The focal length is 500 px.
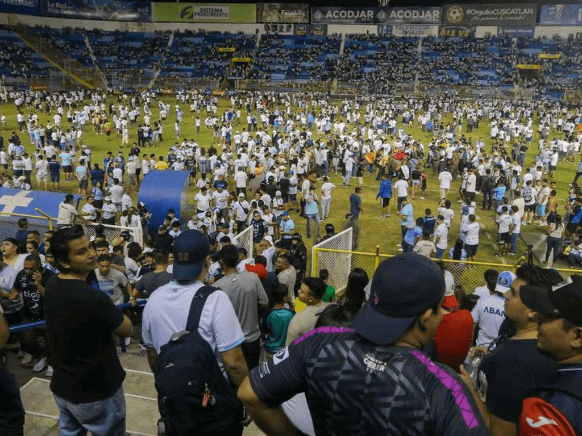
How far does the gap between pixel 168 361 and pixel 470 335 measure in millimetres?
2423

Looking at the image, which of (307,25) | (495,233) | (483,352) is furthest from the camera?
(307,25)

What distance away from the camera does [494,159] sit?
55.9ft

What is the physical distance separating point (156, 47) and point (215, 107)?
2654cm

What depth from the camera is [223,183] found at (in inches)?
571

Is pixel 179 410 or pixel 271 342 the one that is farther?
pixel 271 342

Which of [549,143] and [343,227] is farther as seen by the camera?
[549,143]

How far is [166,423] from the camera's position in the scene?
8.40 ft

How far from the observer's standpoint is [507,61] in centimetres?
5162

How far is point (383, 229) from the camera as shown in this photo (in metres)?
14.5

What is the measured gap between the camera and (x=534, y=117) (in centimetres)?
3647

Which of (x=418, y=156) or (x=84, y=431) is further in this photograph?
(x=418, y=156)

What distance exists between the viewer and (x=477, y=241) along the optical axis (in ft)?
36.3

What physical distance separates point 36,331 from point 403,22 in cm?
5701

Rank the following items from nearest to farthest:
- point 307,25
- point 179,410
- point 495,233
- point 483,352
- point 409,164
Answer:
point 179,410 → point 483,352 → point 495,233 → point 409,164 → point 307,25

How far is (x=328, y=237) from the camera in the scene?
10109mm

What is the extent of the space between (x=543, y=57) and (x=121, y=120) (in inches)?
1712

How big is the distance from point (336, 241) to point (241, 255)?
3.07 meters

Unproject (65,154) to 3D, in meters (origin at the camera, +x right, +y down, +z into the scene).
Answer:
(-8.02, -2.26, 17.86)

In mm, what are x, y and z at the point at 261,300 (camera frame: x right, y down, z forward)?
(-278, 769, 4668)

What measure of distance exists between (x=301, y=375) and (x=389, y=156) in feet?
59.4

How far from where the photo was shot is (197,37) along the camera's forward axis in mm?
58094

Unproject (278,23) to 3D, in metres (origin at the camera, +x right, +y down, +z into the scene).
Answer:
(-1.40, -22.37, 57.66)
